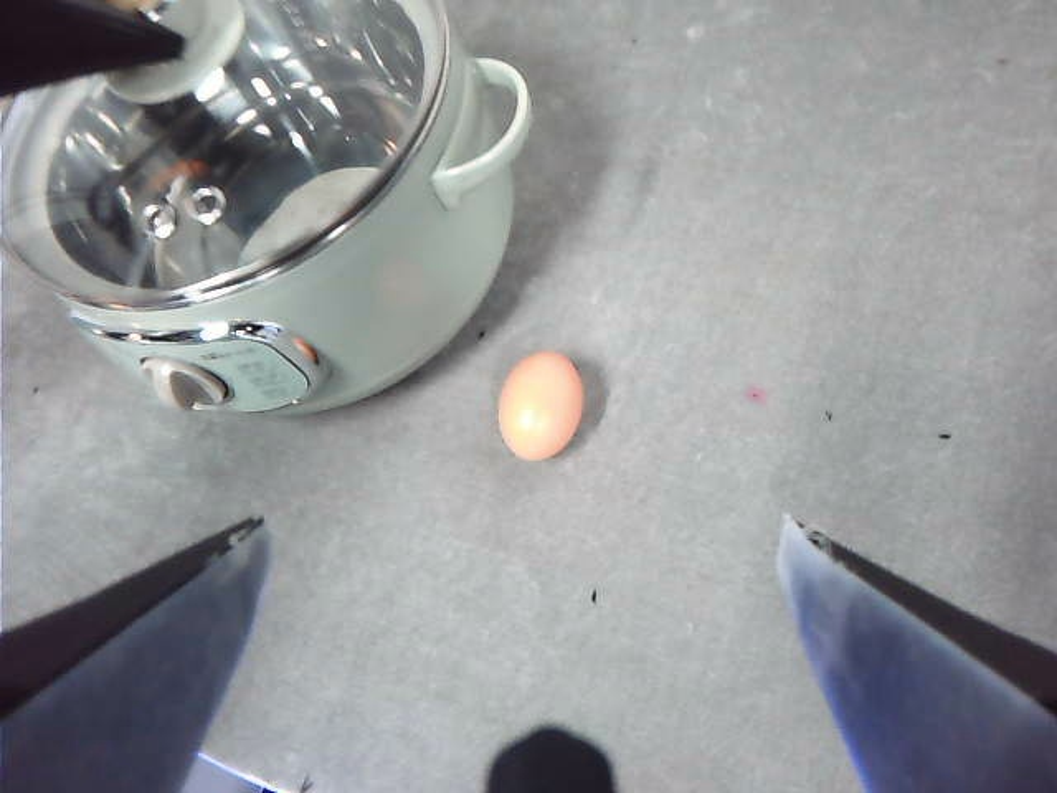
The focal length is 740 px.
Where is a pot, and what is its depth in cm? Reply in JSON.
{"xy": [266, 215], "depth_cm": 47.2}
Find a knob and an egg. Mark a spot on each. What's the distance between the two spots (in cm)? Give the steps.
Knob: at (185, 387), depth ≈ 35.2 cm
Egg: at (540, 400), depth ≈ 37.0 cm
Offset across the image ≈ 16.7 cm
Depth offset = 37.0 - 35.2 = 1.8 cm
Distance = √(offset across the image² + depth offset²) = √(16.7² + 1.8²) = 16.8 cm
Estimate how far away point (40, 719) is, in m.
0.074
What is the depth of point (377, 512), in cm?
40.2
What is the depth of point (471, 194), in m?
0.363
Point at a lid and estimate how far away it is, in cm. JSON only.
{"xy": [167, 182], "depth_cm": 43.1}
